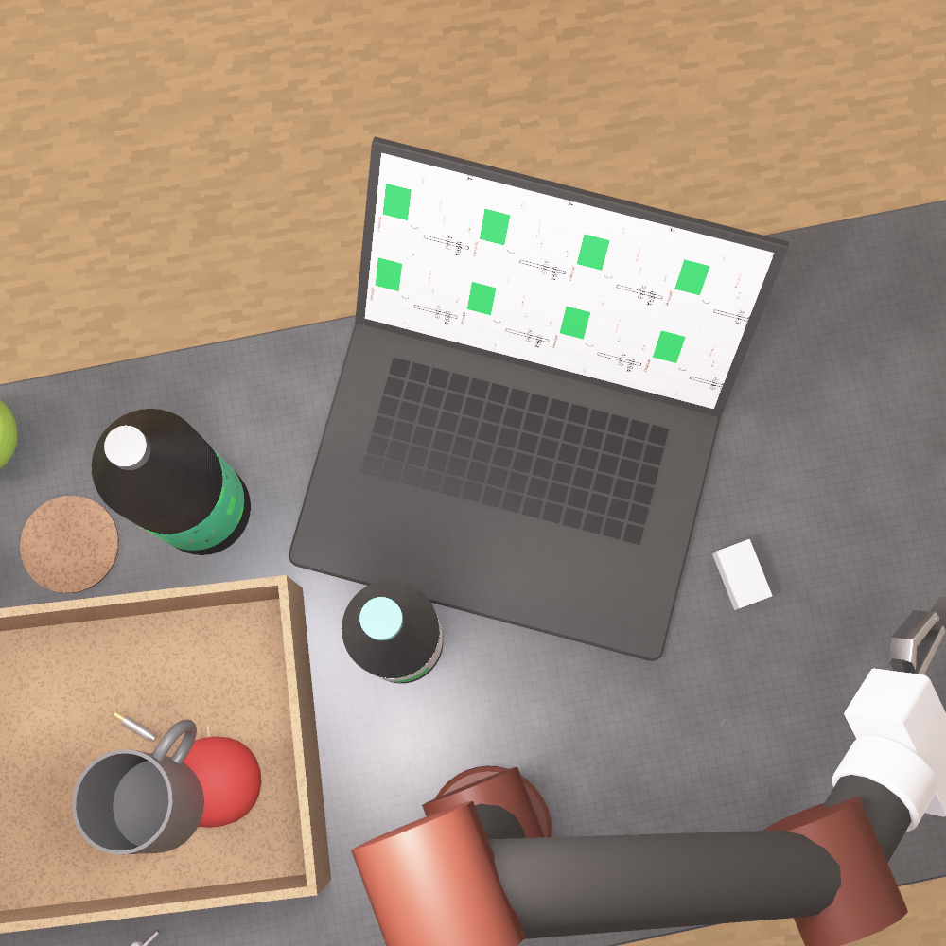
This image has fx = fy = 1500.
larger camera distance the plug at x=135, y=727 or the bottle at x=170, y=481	The plug.
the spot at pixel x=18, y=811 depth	1.33 metres.
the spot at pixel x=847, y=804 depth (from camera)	1.14 metres.
